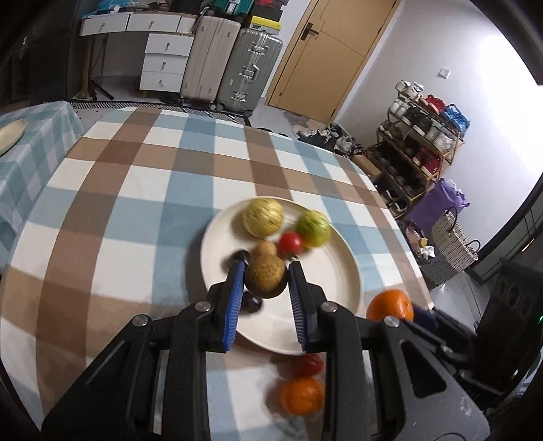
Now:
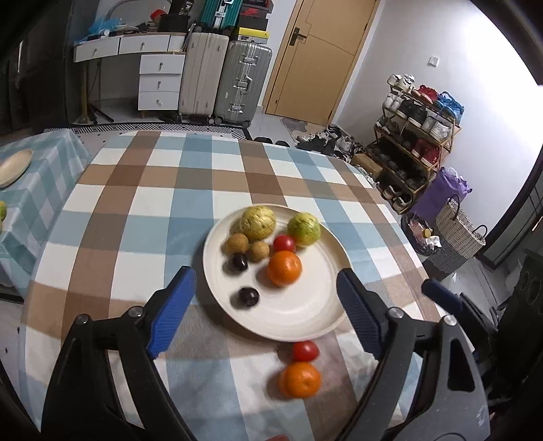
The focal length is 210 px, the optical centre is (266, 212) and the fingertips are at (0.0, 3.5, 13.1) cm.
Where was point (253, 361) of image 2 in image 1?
[251, 374]
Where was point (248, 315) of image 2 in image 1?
[249, 322]
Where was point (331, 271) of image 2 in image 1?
[338, 277]
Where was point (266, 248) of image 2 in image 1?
[272, 247]
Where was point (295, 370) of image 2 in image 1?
[299, 385]
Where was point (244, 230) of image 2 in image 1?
[249, 224]
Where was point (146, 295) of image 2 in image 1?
[133, 292]
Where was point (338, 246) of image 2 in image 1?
[346, 250]
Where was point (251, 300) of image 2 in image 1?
[254, 305]
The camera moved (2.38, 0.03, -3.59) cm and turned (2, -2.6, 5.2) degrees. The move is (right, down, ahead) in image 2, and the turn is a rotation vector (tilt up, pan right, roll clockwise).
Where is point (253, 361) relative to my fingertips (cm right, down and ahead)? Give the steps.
In image 1: (251, 374)
Lens distortion: too large to triangulate
Estimated depth ≈ 20.4 cm
Right of the camera ≈ -1.5 cm
Down from the camera ≈ 17.9 cm
Offset = (right, down, depth) - fingertips = (-1.5, 17.9, 20.4) - (0.0, 3.5, 13.1) = (-1.5, 14.4, 7.3) cm
Would closing now pinch that exact spot? no
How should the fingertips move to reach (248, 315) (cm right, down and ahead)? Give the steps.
In image 1: (249, 322)
Lens distortion: large, but it mostly cancels out here
Corrected for the turn = (249, 322) rotated by (-2, 2.6, -5.2) degrees = (269, 332)
Disparity in x = 269 - 248 = 21 px
Pixels from centre = 269 - 266 = 3 px
Depth = (focal length × move right - pixels from centre × move ahead) / disparity = (210 × 2.38 - 3 × (-3.59)) / 21 = (499.8 - (-10.77)) / 21 = 510.57 / 21 = 24.3 cm
Right of the camera ≈ -2.2 cm
Down from the camera ≈ 13.1 cm
Offset = (right, down, depth) - fingertips = (-2.2, 13.1, 24.3) - (0.0, 3.5, 13.1) = (-2.2, 9.6, 11.2) cm
Would closing now pinch that exact spot? no
